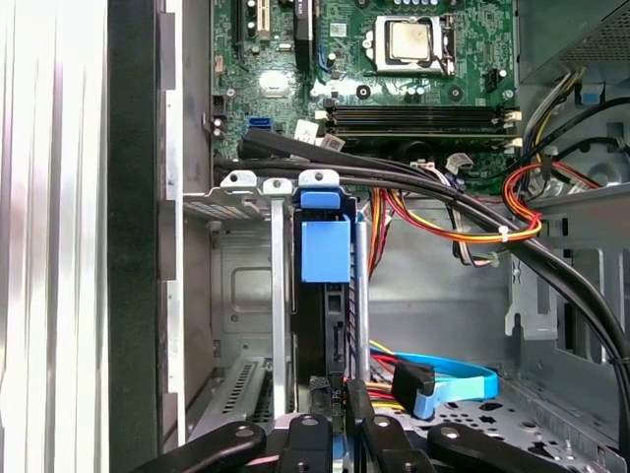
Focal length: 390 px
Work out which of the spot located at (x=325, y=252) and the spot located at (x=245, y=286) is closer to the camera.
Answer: spot located at (x=325, y=252)
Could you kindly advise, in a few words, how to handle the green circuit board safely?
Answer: Hold by edges, avoid static
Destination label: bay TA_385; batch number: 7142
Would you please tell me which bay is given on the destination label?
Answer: The destination bay is TA_385.
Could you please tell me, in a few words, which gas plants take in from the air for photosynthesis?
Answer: Carbon dioxide
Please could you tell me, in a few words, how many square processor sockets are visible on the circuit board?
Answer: Just one
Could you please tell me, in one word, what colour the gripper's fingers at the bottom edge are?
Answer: Black
